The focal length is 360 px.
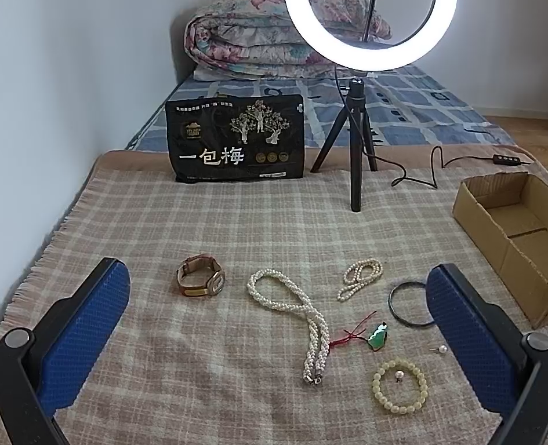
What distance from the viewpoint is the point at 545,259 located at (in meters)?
0.42

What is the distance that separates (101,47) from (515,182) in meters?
0.85

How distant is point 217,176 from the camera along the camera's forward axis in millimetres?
618

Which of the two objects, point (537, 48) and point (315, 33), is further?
point (537, 48)

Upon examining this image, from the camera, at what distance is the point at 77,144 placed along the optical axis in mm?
580

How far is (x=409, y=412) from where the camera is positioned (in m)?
0.29

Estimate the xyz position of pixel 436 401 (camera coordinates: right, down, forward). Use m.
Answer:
(0.158, 0.185, 0.297)

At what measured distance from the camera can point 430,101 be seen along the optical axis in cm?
106.1

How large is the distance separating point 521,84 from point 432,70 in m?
0.64

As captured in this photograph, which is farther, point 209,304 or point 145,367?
point 209,304

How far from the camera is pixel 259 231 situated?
0.52 m

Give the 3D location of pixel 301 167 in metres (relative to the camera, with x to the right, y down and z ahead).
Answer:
(0.048, -0.097, 0.627)

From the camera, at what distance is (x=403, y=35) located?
5.033 feet

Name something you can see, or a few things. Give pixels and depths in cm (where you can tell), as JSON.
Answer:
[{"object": "wristwatch", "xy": [200, 281], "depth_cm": 43.9}, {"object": "cream bead bracelet", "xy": [399, 386]}, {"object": "black snack bag", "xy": [235, 139], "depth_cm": 59.4}, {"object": "checked blanket", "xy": [215, 422], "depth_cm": 29.6}, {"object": "black bangle", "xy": [409, 303]}, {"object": "small pearl stud", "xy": [441, 350]}]

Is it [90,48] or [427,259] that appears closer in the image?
[427,259]

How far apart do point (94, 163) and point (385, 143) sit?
641mm

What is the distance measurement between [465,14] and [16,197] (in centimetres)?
200.2

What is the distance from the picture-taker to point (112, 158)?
0.67 m
